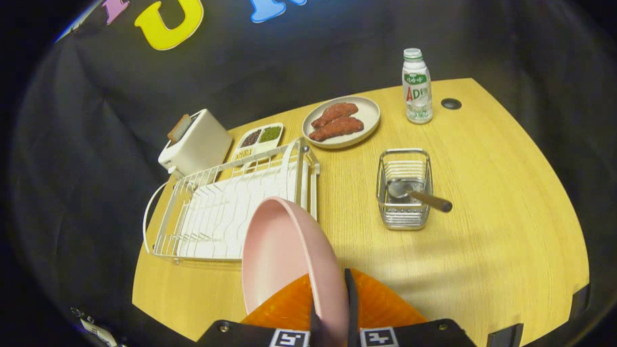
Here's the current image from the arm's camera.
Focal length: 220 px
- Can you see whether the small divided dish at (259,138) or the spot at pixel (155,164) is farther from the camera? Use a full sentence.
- Between the small divided dish at (259,138) and the spot at pixel (155,164), the one lying at greater depth is the spot at pixel (155,164).
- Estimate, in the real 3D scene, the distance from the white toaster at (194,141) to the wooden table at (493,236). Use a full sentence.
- Measured point to point, the white toaster at (194,141) and the wooden table at (493,236) are 0.701 meters apart.
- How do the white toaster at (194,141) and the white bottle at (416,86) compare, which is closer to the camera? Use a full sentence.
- Weighing the white toaster at (194,141) against the white bottle at (416,86) for camera distance, the nearer is the white bottle.
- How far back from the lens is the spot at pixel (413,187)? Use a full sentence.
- In this image, the depth of the spot at pixel (413,187) is roughly 0.314 meters.
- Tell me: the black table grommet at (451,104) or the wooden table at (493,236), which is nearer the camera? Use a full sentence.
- Comparing the black table grommet at (451,104) and the wooden table at (493,236), the smaller distance from the camera belongs to the wooden table.
